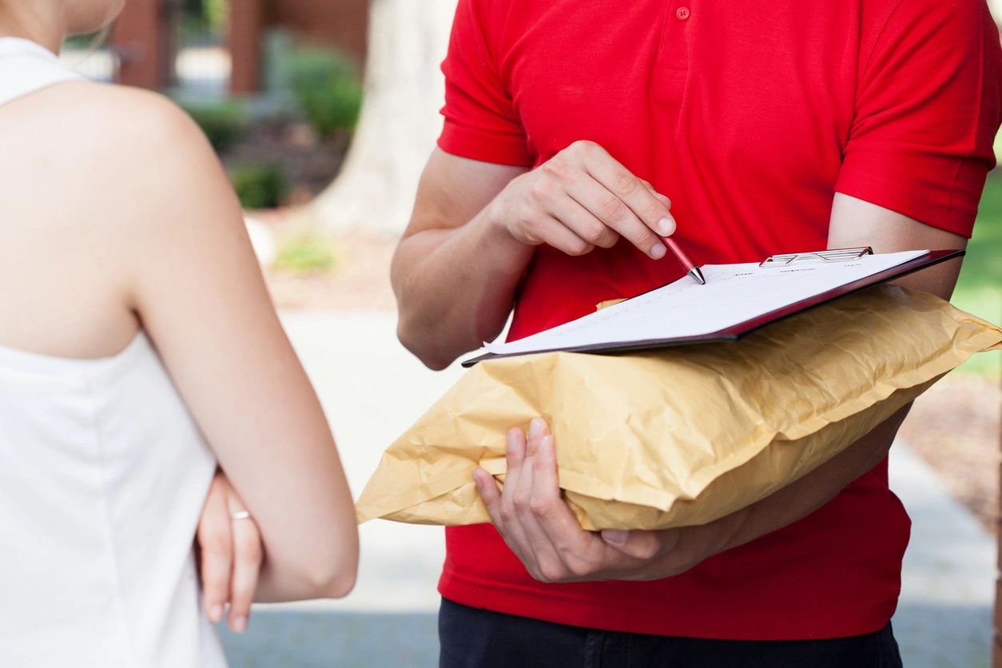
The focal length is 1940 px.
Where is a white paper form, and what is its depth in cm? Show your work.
Pixel: (706, 301)
Opposite edges: (484, 350), (926, 250)
Size in the image = sqrt((926 - 484)^2 + (350 - 250)^2) = 453 px
Actual size: about 31.1 cm
Depth = focal length * actual size / size in the image = 1940 * 31.1 / 453 = 133.2 cm
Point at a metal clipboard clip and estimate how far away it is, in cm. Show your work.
Pixel: (817, 256)
Opposite edges: (758, 264), (872, 250)
Size in the image = sqrt((872 - 758)^2 + (264 - 250)^2) = 115 px
Actual size: about 8.3 cm
Depth = focal length * actual size / size in the image = 1940 * 8.3 / 115 = 140.0 cm
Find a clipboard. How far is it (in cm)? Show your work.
Pixel: (770, 315)
Opposite edges: (466, 367), (963, 250)
Size in the image = sqrt((963 - 466)^2 + (367 - 250)^2) = 511 px
Actual size: about 33.5 cm
Depth = focal length * actual size / size in the image = 1940 * 33.5 / 511 = 127.2 cm
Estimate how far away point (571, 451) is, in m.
1.29
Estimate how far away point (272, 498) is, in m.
1.23
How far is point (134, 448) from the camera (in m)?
1.20
